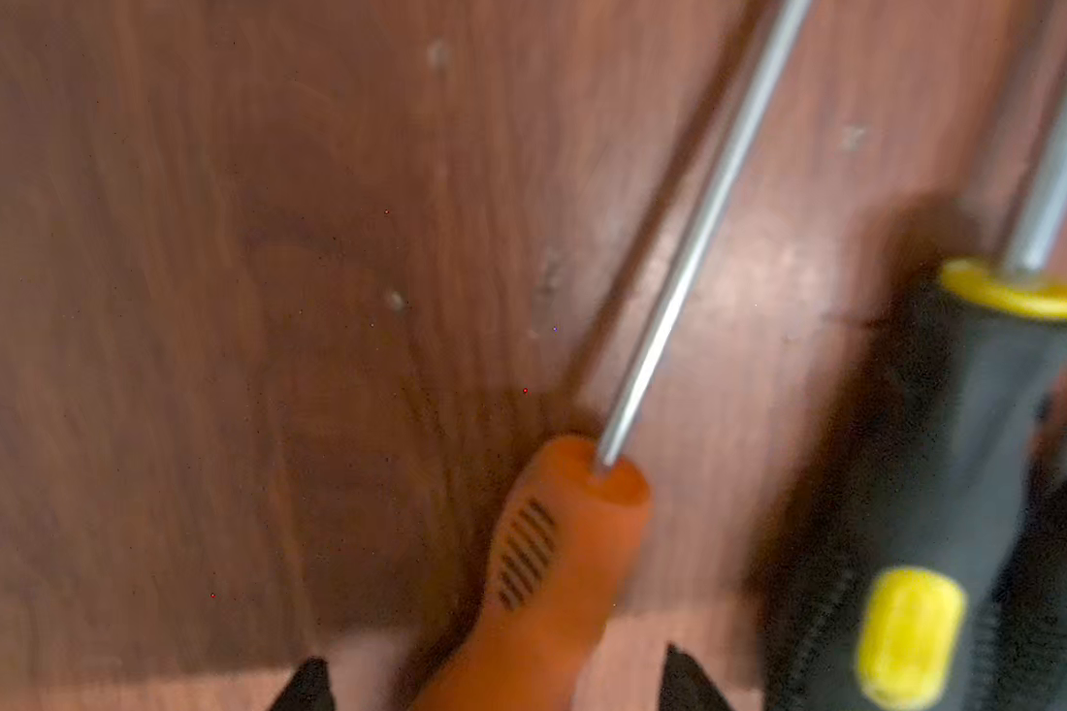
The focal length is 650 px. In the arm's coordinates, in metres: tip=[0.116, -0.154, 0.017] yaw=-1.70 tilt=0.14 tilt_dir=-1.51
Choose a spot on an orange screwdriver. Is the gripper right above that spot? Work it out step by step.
Orange screwdriver: pixel (541, 596)
Spot straight below the gripper: (505, 667)
Offset right in the image ≈ 0.005 m
Offset up in the image ≈ 0.017 m
Image right, in the arm's axes = (cos(yaw), sin(yaw)) = (cos(-1.70), sin(-1.70)) = (-0.129, -0.992)
Image up, in the arm's axes = (-sin(yaw), cos(yaw)) = (0.992, -0.129)
Move = offset right × image right + offset up × image up = 0.005 × (-0.129, -0.992) + 0.017 × (0.992, -0.129) = (0.016, -0.007) m
New position = tip + move = (0.116, -0.154) + (0.016, -0.007) = (0.132, -0.161) m
Length of the move = √(0.016² + (-0.007)²) = 0.017 m
Lined up (within 0.02 m)? 0.017 < 0.02, so yes
